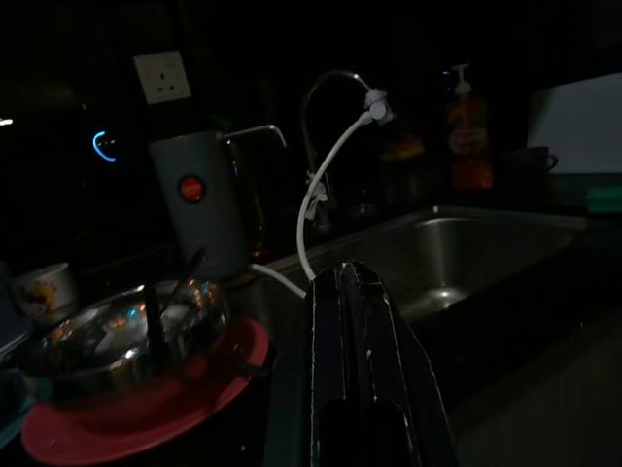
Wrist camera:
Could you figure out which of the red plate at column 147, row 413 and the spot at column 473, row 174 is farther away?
the spot at column 473, row 174
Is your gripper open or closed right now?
It looks closed, with the black fingers together.
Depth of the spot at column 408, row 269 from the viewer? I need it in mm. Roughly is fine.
849 millimetres
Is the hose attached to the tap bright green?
No, it's white.
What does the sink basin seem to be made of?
Metal, likely stainless steel.
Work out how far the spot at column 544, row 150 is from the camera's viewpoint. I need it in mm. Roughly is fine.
843 millimetres
